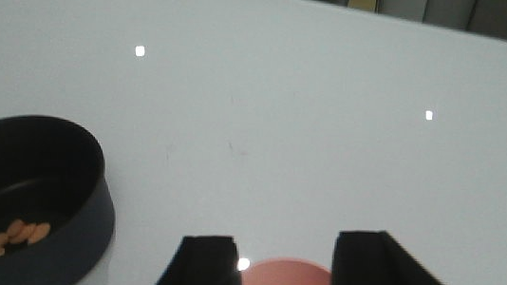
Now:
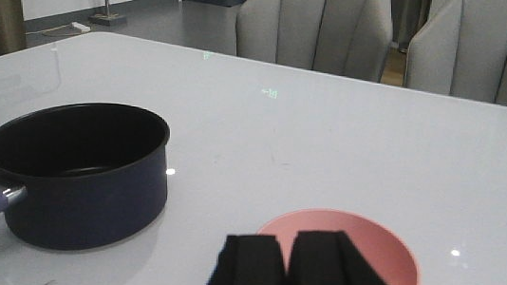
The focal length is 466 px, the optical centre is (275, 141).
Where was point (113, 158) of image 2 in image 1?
[50, 168]
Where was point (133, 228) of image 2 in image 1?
[79, 273]
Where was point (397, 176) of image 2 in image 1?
[365, 158]
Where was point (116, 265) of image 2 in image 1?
out of view
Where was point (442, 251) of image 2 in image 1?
hidden
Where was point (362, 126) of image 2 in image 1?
[329, 83]
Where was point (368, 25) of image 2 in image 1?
out of view
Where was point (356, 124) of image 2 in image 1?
[323, 81]
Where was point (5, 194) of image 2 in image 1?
out of view
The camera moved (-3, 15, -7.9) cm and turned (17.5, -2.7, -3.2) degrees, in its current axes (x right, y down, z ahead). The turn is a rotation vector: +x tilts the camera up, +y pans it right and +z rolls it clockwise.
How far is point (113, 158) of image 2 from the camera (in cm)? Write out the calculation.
Same point in image 1: (50, 168)
Lens distortion: small
With the camera's turn undone = (50, 168) rotated by (-17.5, 2.7, 3.2) degrees = (58, 303)
Parallax in y = 303 - 158 = 145 px
Pixels from centre = 303 - 141 = 162 px
Depth = (focal length * move down - pixels from centre * move ahead) / parallax = (466 * 15 - 162 * (-7.9)) / 145 = (6990 - (-1279.8)) / 145 = 8269.8 / 145 = 57.0 cm
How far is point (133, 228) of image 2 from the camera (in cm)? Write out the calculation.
Same point in image 1: (79, 273)
Lens distortion: small
With the camera's turn undone = (79, 273) rotated by (-17.5, 2.7, 3.2) degrees = (66, 429)
Parallax in y = 429 - 228 = 201 px
Pixels from centre = 429 - 141 = 288 px
Depth = (focal length * move down - pixels from centre * move ahead) / parallax = (466 * 15 - 288 * (-7.9)) / 201 = (6990 - (-2275.2)) / 201 = 9265.2 / 201 = 46.1 cm
